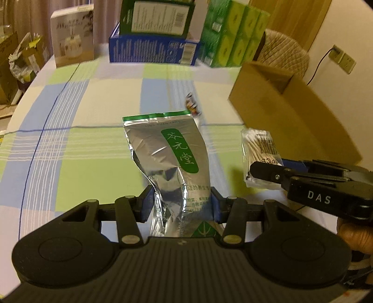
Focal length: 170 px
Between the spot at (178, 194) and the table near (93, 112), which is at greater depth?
The table near (93, 112)
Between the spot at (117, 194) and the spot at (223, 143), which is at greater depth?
The spot at (223, 143)
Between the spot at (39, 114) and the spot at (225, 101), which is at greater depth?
The spot at (225, 101)
